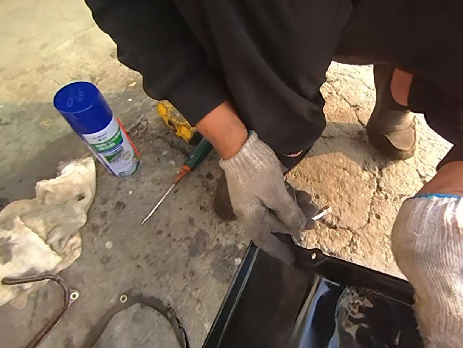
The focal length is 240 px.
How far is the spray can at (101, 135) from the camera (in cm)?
43.8
